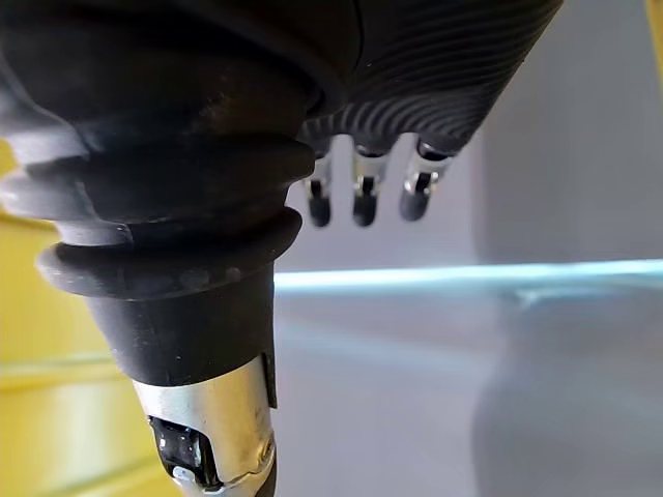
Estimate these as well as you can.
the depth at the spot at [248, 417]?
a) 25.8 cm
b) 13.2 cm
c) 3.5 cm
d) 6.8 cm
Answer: d) 6.8 cm
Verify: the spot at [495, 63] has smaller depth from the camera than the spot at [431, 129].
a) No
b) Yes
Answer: b) Yes
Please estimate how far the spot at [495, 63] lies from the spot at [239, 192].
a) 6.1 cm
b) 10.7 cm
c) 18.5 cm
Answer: a) 6.1 cm
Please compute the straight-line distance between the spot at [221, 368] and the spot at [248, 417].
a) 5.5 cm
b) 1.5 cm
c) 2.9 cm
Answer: b) 1.5 cm
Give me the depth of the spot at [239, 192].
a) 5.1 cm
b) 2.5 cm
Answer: a) 5.1 cm
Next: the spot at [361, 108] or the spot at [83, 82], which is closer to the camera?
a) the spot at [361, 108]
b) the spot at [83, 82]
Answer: b) the spot at [83, 82]
